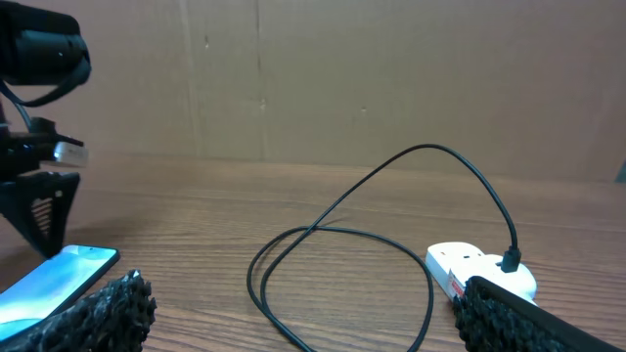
<question>In your own frame, how far and which ways do you need to move to touch the phone? Give it in m.</question>
<answer>0.271 meters to the left, then 0.171 meters down, then 0.166 meters forward</answer>
